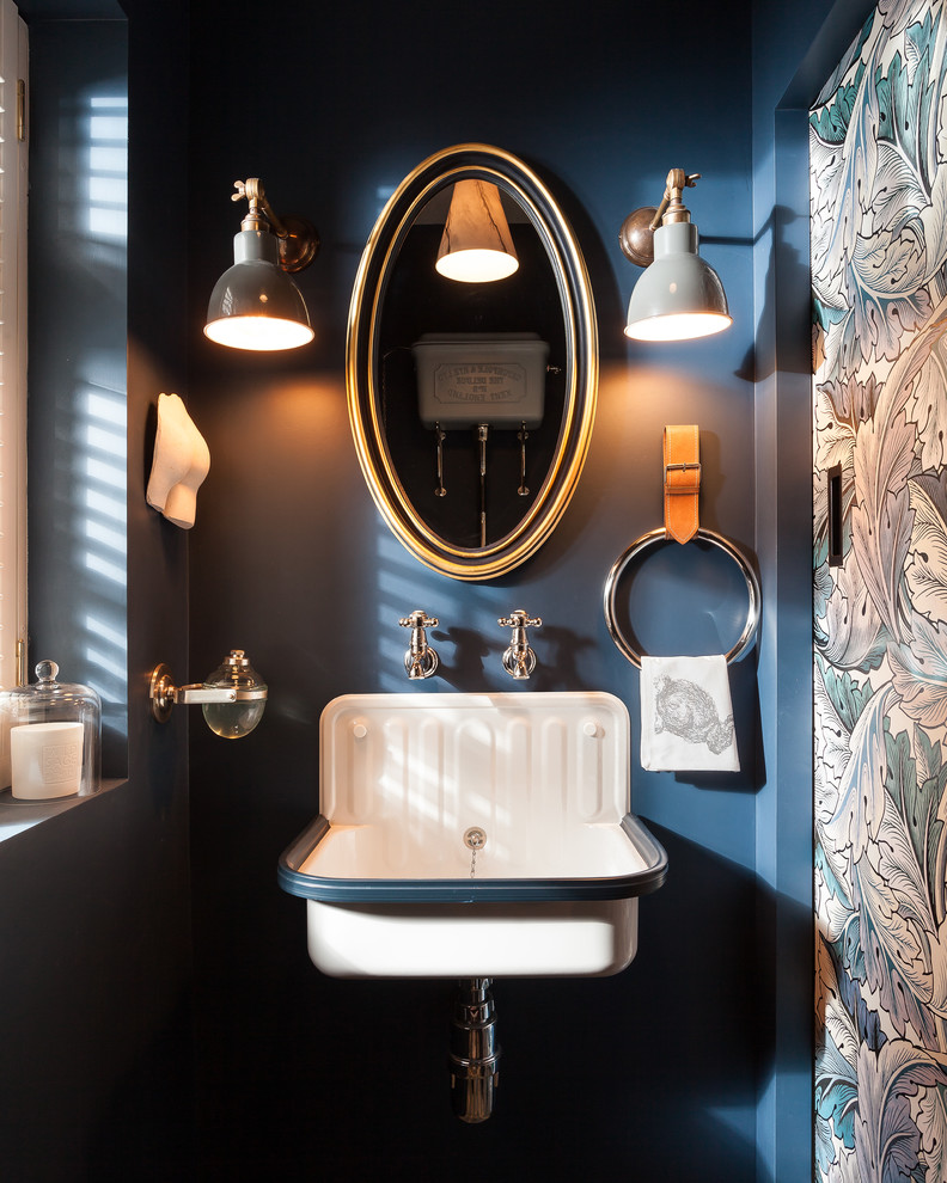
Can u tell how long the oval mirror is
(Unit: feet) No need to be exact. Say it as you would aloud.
two feet

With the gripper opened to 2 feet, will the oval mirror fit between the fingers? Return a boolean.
true

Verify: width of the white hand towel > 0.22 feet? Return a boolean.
true

